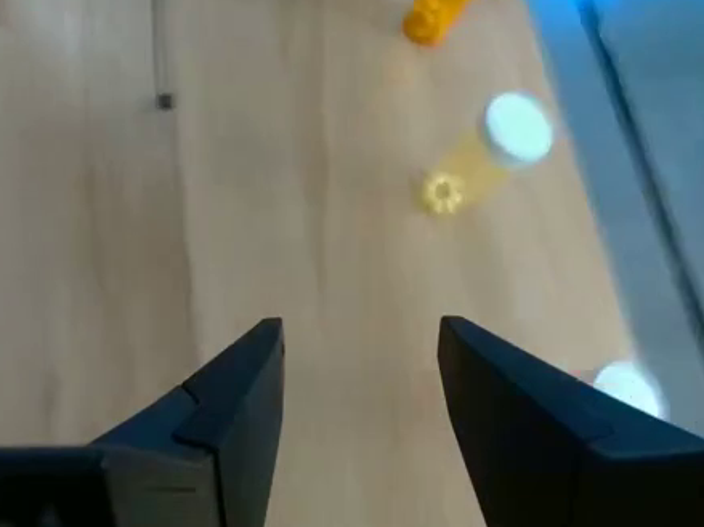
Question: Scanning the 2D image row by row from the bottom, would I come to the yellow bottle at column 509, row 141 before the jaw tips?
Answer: No.

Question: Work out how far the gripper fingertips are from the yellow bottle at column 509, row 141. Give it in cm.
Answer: About 10.0 centimeters.

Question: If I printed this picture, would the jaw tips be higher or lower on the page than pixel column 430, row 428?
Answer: Higher.

